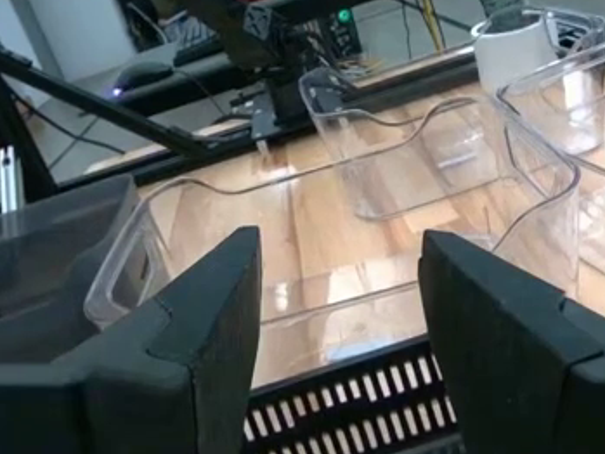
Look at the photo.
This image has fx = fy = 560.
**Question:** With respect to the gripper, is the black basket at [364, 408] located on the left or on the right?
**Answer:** right

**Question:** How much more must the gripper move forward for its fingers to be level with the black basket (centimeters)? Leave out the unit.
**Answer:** 10.8

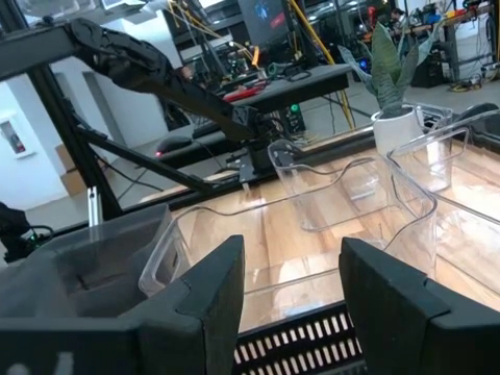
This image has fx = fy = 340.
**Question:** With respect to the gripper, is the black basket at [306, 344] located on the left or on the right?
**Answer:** right

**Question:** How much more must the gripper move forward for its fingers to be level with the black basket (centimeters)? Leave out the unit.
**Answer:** 10.8

